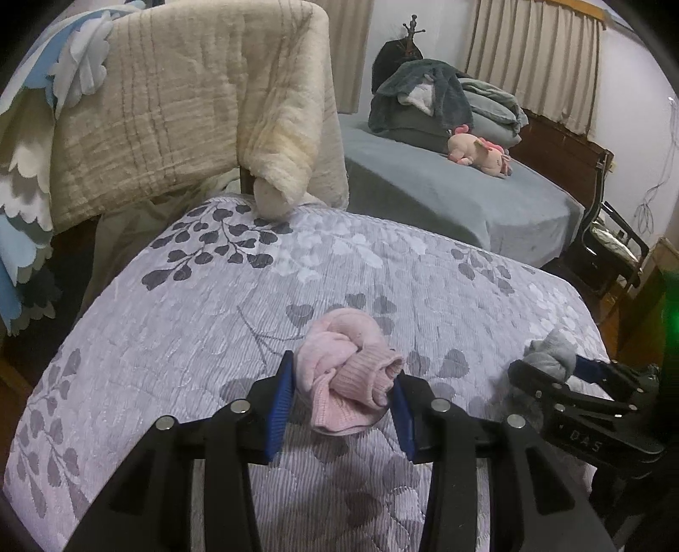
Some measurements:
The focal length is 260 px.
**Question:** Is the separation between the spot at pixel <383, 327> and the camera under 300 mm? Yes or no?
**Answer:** Yes

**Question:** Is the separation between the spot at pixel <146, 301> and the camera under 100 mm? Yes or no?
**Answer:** No

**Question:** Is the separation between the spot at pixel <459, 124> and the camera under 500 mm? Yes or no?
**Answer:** No

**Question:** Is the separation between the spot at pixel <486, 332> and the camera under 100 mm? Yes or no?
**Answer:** No

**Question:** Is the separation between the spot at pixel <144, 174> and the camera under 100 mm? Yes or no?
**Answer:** No

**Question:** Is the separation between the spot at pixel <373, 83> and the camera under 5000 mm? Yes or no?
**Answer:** Yes

